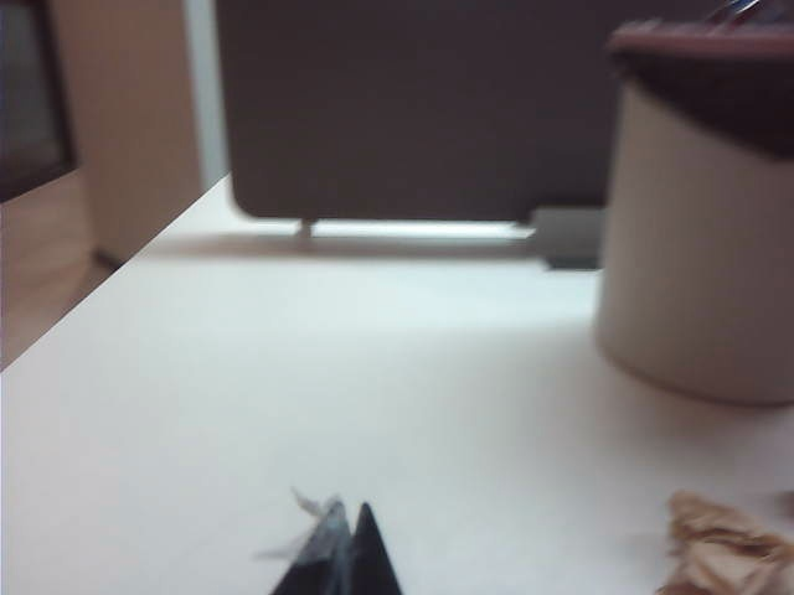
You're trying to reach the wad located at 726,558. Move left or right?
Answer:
right
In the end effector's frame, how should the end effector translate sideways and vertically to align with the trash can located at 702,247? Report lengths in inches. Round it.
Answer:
9 in to the right, then 3 in down
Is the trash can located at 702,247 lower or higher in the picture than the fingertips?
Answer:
higher
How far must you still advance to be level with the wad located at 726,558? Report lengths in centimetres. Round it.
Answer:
about 12 cm
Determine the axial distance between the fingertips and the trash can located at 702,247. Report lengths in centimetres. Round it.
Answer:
about 31 cm
